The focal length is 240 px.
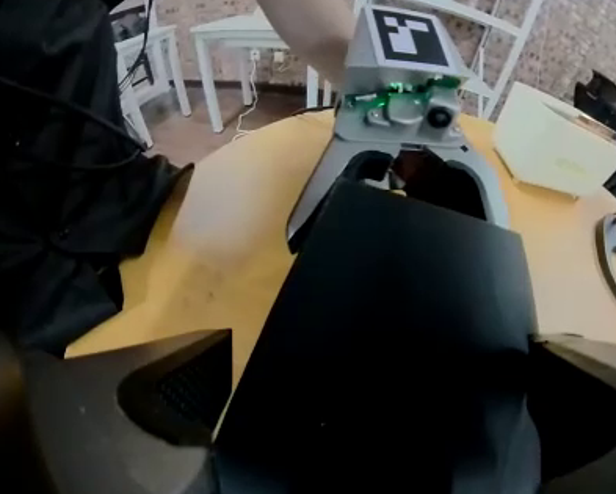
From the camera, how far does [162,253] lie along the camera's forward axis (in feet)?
0.732

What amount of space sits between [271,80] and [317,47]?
93.64 inches

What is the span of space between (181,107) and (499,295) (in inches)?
96.96

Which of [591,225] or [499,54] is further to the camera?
[499,54]

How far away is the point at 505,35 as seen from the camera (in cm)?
98.5

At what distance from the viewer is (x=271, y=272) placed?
0.683ft

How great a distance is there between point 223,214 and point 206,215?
0.060 feet

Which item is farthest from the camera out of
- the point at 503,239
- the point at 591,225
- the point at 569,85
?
the point at 569,85

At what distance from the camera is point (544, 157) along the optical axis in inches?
8.07

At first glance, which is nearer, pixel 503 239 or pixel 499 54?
pixel 503 239

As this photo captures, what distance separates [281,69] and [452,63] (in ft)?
8.000

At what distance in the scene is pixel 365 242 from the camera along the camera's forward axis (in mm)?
103

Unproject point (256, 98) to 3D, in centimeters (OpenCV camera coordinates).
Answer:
(-56.6, -141.3, 209.7)

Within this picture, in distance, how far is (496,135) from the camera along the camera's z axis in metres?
0.301

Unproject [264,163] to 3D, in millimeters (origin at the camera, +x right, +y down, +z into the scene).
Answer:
(-57, -101, 288)

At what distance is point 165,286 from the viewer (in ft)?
0.673

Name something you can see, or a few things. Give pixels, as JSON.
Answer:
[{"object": "lid", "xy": [398, 359]}]

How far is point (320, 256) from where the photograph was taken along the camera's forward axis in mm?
100
